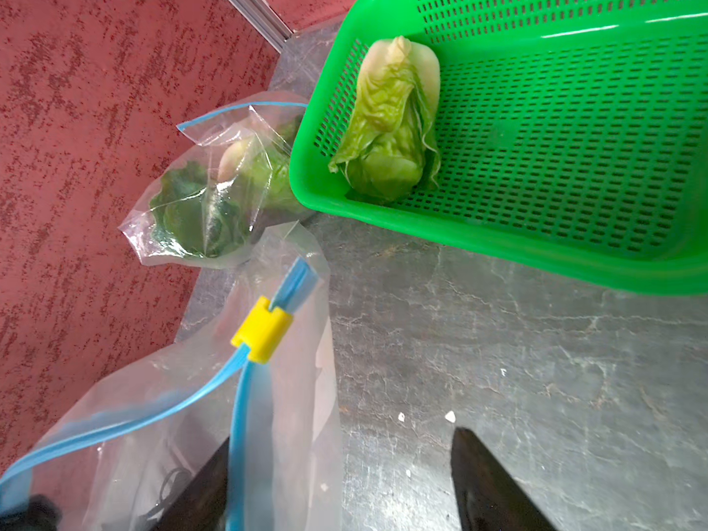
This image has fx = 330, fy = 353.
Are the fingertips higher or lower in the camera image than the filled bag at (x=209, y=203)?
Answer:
lower
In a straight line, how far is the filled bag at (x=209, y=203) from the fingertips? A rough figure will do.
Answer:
14 in
